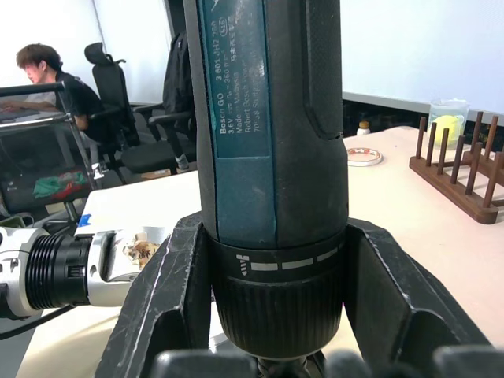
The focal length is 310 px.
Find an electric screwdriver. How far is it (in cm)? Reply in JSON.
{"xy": [266, 59], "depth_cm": 6.4}
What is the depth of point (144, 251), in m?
0.264
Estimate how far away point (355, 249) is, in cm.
8.0
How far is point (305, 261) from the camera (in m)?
0.072
